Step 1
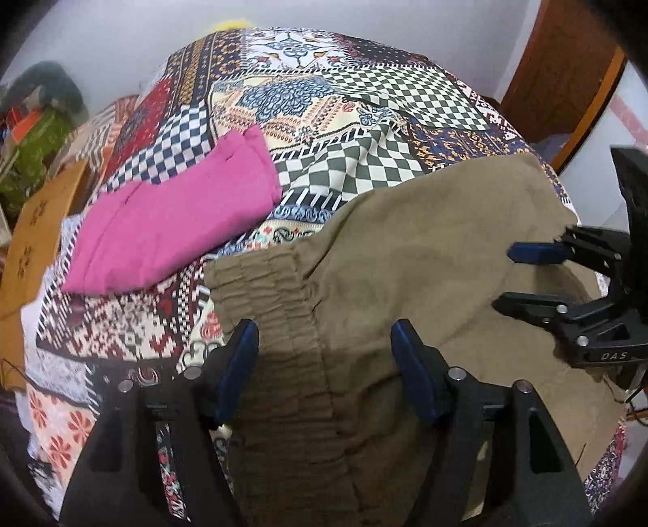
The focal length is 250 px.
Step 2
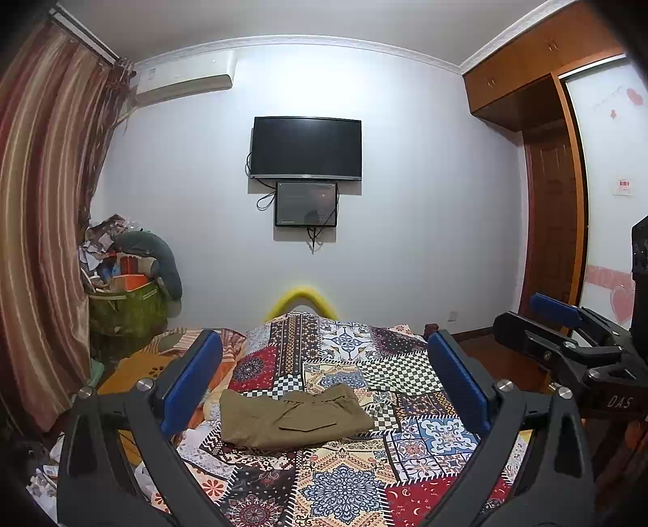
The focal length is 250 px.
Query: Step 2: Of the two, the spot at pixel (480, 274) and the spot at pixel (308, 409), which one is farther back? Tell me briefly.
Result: I think the spot at pixel (480, 274).
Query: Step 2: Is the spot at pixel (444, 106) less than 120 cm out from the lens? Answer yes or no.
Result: no
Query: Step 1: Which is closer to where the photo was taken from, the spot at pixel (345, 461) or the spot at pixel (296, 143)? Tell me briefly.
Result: The spot at pixel (345, 461) is closest.
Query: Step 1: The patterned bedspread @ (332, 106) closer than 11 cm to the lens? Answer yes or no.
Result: no
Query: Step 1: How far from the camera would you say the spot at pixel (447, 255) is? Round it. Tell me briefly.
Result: Close to 14 cm.
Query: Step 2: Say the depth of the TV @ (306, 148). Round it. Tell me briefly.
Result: I'd say 150 cm.
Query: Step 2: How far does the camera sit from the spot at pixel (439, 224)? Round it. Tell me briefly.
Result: About 176 cm.
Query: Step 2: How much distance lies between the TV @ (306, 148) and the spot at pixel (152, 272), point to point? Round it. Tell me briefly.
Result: Somewhere around 130 cm.
